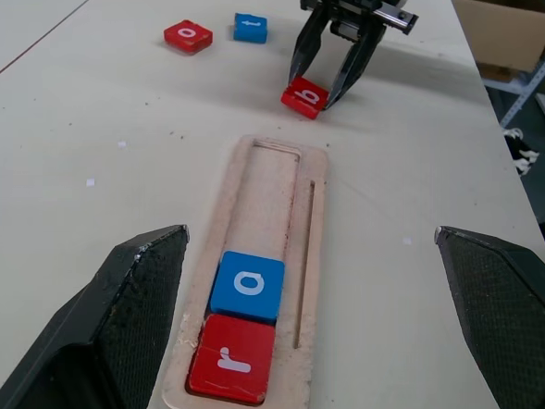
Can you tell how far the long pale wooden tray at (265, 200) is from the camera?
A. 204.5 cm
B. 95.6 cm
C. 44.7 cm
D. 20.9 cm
D.
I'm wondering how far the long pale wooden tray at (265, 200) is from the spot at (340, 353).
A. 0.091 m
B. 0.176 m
A.
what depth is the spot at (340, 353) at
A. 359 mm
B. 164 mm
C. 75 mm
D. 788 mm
B.
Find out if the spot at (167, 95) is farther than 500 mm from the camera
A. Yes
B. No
B.
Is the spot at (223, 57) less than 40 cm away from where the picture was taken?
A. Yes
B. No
A.
